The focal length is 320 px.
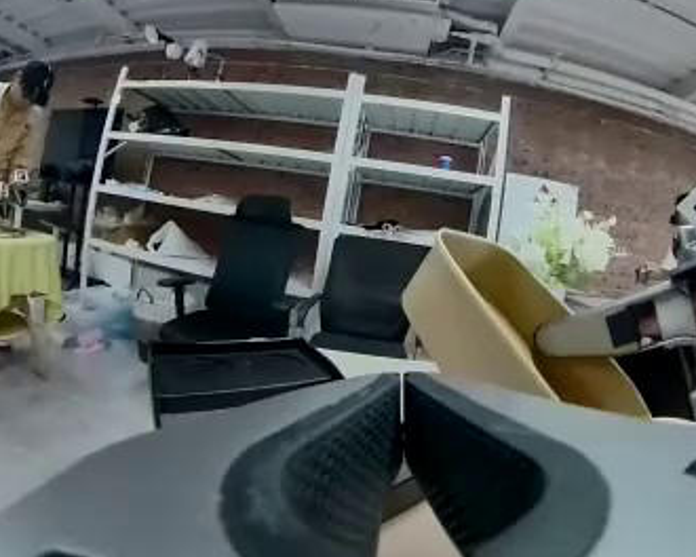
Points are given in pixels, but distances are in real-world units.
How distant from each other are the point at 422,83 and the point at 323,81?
853 mm

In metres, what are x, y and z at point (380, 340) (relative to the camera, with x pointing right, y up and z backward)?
(0.168, -0.331, -1.689)

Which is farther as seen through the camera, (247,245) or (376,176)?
(376,176)

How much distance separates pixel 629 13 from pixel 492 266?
279.2cm

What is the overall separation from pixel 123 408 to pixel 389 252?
1.644m

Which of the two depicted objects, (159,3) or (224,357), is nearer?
(224,357)

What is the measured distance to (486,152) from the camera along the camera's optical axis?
2165 millimetres

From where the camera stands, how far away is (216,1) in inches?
87.05

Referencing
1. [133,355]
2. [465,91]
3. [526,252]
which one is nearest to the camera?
[526,252]

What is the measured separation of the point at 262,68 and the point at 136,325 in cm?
229.4

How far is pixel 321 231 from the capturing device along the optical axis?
189.6cm

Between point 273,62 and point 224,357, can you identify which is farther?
point 273,62

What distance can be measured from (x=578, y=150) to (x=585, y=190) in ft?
1.183

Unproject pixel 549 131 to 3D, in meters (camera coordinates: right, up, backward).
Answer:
(1.690, 1.207, -2.154)

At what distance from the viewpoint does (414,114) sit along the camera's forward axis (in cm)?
189.0

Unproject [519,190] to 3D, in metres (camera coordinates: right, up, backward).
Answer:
(1.059, 0.523, -1.728)

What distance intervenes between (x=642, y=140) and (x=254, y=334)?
11.474ft

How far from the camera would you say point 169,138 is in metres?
1.990

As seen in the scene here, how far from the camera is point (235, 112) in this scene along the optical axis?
8.061ft

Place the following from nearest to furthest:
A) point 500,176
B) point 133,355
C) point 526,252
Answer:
point 526,252
point 500,176
point 133,355

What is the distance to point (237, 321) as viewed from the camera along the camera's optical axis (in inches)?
68.05

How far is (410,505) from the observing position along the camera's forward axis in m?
0.257

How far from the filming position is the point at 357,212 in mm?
2459
